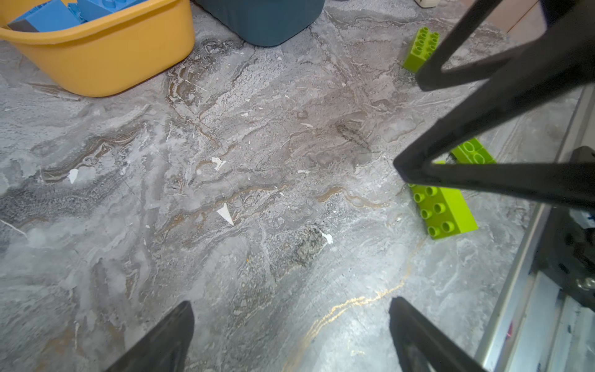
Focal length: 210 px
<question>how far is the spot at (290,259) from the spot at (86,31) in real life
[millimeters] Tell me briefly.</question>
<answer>Straight-line distance, the spot at (86,31) to the spot at (290,259): 222 millimetres.</answer>
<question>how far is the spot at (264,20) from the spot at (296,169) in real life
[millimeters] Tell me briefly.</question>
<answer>Straight-line distance, the spot at (296,169) to the spot at (264,20): 161 millimetres.</answer>
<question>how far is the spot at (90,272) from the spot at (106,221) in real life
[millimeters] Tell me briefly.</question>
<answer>Straight-line distance, the spot at (106,221) to the spot at (90,272): 37 millimetres.</answer>
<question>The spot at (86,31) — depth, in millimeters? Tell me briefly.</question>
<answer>In this image, the depth of the spot at (86,31) is roughly 152 millimetres.</answer>
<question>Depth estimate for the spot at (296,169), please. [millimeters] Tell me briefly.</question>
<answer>Looking through the camera, the spot at (296,169) is about 209 millimetres away.</answer>
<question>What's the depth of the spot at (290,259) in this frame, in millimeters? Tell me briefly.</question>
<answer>From the lens, the spot at (290,259) is about 178 millimetres away.</answer>
